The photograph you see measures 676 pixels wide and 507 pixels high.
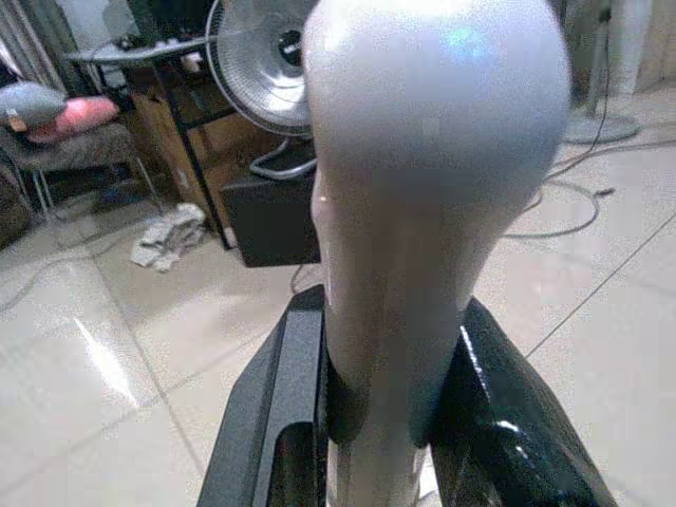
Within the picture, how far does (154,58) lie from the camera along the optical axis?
111.0 centimetres

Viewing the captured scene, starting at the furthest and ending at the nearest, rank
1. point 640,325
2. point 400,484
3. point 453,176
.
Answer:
point 640,325 > point 400,484 > point 453,176

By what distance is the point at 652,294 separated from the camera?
95.4 centimetres

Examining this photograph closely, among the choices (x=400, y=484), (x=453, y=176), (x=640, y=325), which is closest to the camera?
(x=453, y=176)

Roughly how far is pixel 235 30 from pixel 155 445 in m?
0.950

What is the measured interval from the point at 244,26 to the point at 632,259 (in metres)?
1.108

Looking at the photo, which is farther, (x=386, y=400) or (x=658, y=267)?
(x=658, y=267)

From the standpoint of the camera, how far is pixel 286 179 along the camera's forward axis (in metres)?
1.126

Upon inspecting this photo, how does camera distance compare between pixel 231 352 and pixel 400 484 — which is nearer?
pixel 400 484

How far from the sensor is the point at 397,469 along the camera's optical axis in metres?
0.079

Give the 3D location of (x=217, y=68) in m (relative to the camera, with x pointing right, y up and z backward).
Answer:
(-0.295, 0.442, -1.016)

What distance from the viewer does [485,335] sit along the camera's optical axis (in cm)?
6.6

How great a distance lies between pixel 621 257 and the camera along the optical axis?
106.5 cm

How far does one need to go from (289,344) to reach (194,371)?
1030mm

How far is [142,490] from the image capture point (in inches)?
31.38

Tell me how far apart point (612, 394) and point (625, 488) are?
0.558 ft

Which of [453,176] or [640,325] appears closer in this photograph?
[453,176]

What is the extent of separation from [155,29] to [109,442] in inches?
44.00

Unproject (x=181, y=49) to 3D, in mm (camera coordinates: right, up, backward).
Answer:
(-412, 528, -1098)

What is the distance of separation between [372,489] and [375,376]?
0.118 feet

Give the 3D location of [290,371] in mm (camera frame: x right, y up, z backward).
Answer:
(-7, -17, -63)

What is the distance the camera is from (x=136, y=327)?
116.5cm

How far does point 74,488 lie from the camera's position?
82.1cm
